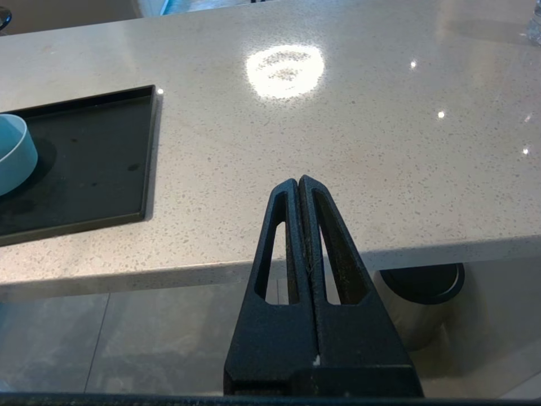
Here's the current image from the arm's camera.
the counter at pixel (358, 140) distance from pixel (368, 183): 0.07 meters
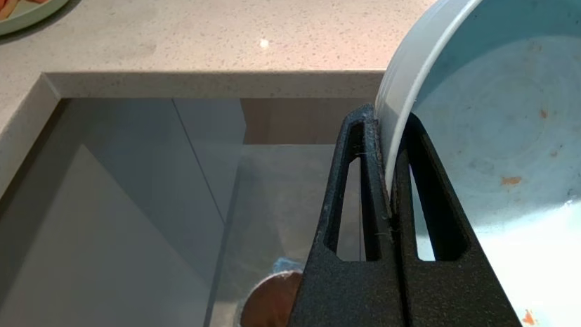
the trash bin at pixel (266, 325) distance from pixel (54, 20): 0.62 meters
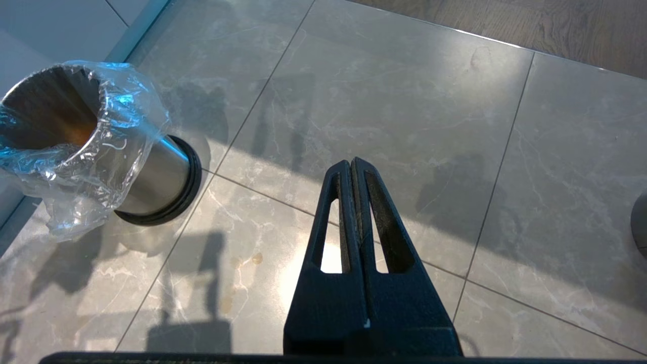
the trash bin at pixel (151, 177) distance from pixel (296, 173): 0.29 meters
